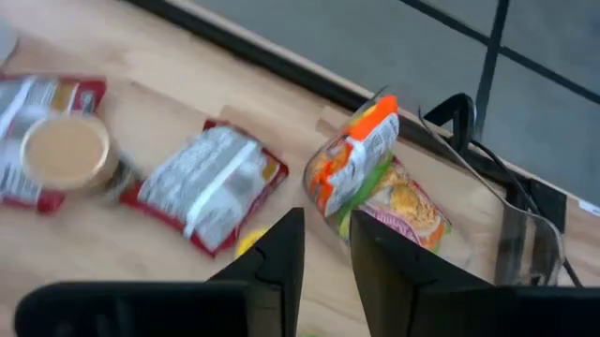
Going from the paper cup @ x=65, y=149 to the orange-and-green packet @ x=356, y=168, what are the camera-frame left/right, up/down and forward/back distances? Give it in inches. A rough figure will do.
9 in to the right; 1 in down; 2 in forward

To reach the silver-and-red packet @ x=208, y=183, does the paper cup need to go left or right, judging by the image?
Right

